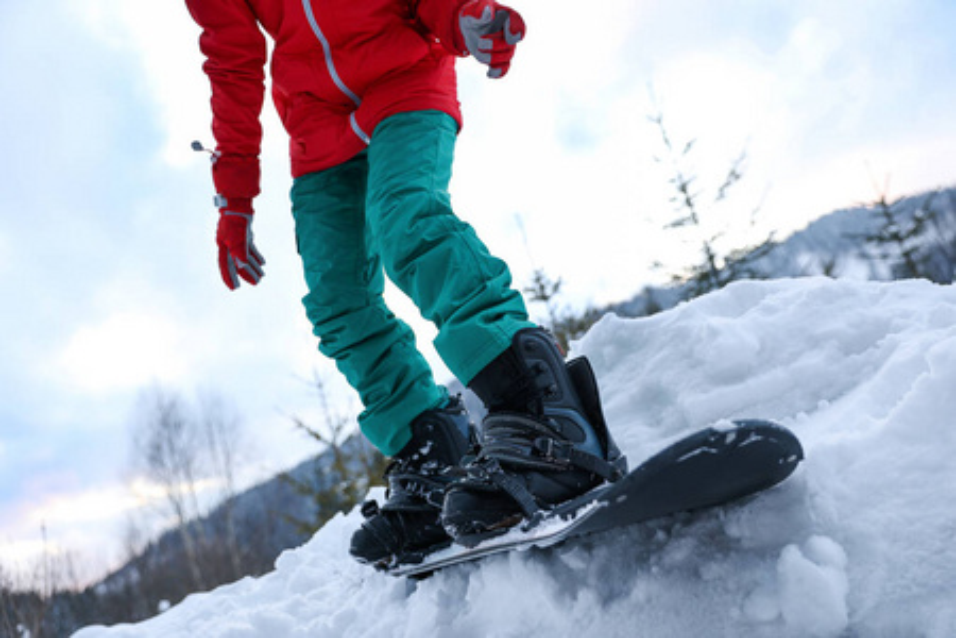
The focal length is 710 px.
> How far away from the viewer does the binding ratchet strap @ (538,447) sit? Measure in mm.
1026 millimeters
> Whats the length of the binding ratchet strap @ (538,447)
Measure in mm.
211 millimeters
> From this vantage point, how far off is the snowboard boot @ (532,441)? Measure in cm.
103.2 centimeters
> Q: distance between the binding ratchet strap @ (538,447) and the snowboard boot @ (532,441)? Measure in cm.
1.3 centimeters
